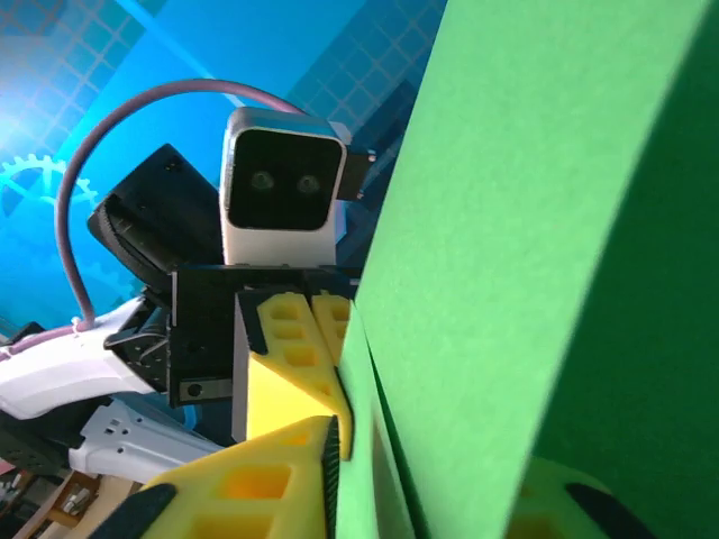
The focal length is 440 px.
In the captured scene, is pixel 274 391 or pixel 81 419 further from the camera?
pixel 81 419

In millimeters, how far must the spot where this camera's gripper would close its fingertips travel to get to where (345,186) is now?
114

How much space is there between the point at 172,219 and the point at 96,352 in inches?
6.03

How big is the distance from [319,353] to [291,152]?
0.077 m

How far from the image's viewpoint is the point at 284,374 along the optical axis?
0.418 ft

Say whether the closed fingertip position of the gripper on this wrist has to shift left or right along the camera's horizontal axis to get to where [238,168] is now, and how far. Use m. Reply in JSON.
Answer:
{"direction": "left", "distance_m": 0.048}

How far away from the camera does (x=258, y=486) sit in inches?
2.77

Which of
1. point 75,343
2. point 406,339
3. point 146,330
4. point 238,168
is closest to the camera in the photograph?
point 406,339

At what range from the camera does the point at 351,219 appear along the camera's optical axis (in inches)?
28.68

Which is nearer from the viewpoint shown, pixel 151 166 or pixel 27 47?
pixel 151 166

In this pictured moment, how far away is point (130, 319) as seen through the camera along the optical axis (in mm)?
318

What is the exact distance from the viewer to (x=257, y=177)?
170 millimetres

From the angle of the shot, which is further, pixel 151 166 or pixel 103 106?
pixel 103 106

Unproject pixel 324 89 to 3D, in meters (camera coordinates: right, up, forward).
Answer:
(-0.055, 0.274, 0.649)

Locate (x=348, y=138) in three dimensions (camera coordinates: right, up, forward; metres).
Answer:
(-0.005, 0.054, 0.174)

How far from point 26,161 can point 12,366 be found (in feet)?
1.351

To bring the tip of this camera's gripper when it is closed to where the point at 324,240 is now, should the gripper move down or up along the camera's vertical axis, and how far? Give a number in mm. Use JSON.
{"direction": "up", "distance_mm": 49}

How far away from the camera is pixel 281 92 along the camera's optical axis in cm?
64.3

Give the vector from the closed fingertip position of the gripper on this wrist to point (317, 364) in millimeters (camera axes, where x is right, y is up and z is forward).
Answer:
(-15, 7, 43)

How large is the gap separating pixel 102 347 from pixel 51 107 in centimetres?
48.9

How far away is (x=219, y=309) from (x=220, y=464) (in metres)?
0.116

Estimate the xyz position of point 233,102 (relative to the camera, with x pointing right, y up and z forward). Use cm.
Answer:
(-17.8, 23.9, 61.0)

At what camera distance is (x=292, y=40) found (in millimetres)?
618

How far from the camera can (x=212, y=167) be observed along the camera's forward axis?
638 mm

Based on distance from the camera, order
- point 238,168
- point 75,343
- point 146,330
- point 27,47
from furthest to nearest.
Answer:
1. point 27,47
2. point 75,343
3. point 146,330
4. point 238,168

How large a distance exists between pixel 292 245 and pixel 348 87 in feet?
1.738

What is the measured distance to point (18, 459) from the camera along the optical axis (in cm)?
40.5
